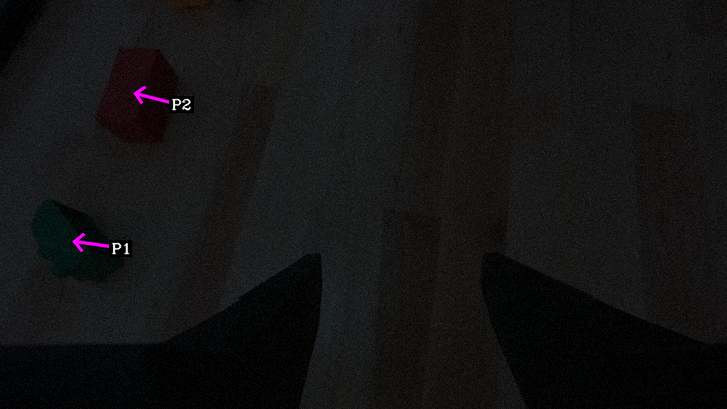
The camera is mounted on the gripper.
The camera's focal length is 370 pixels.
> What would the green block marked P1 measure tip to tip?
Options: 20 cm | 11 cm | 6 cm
6 cm
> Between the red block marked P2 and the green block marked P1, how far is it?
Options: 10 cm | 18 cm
10 cm
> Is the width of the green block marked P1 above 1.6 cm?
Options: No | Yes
Yes
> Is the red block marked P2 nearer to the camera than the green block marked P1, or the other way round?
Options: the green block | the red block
the green block
